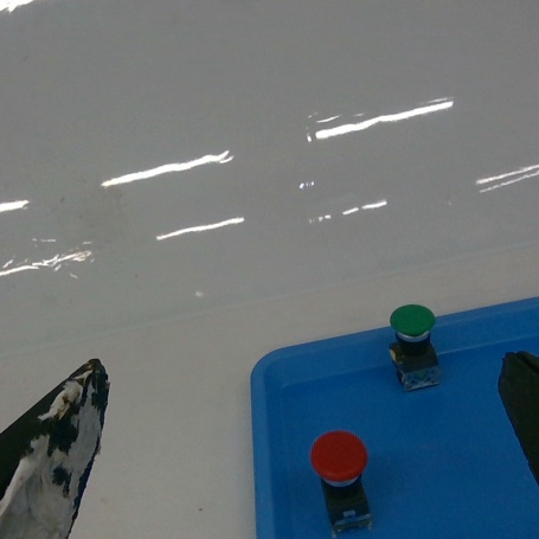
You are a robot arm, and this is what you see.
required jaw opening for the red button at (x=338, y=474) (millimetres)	37
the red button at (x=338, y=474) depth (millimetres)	306
